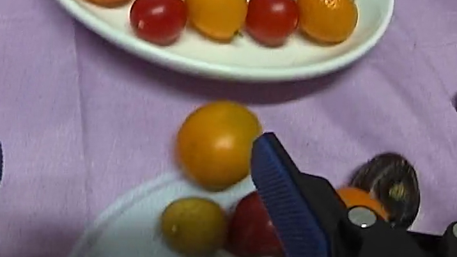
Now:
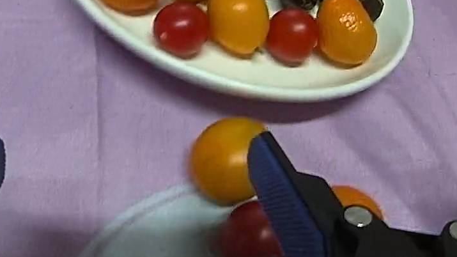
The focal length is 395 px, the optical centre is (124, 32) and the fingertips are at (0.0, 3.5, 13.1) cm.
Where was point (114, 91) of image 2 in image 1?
[97, 83]
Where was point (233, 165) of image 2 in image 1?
[219, 149]
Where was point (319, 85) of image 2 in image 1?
[301, 64]
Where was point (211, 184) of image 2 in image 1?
[198, 169]
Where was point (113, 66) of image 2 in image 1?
[94, 59]
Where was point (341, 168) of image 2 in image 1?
[329, 147]
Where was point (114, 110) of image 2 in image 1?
[97, 102]
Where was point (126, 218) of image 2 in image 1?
[116, 209]
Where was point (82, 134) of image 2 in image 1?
[67, 128]
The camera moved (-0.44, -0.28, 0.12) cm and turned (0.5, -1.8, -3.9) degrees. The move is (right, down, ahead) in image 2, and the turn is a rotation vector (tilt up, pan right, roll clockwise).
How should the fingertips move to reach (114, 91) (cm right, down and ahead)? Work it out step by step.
Match in image 1: (97, 83)
Lens distortion: small
With the camera's turn undone = (97, 83) rotated by (-0.5, 1.8, 3.9) degrees = (106, 85)
Disparity in x = 106 - 114 = -8 px, too small to triangulate
Depth by eye: about 20.1 cm
Right of the camera = (x - centre x) * depth / focal length = (114 - 124) * 20.1 / 395 = -0.5 cm
Down from the camera = (y - centre y) * depth / focal length = (91 - 32) * 20.1 / 395 = 3.0 cm
From the fingertips = (right, down, depth) - fingertips = (-0.5, 3.0, 20.1) - (0.0, 3.5, 13.1) = (-0.5, -0.5, 7.0) cm
Would the fingertips close on that exact spot? no
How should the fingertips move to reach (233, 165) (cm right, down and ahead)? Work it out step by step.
Match in image 1: (219, 149)
Lens distortion: too large to triangulate
Depth by eye: about 14.7 cm
Right of the camera: about 4.4 cm
Down from the camera: about 5.3 cm
From the fingertips = (right, down, depth) - fingertips = (4.4, 5.3, 14.7) - (0.0, 3.5, 13.1) = (4.4, 1.8, 1.6) cm
Would the fingertips close on that exact spot? no
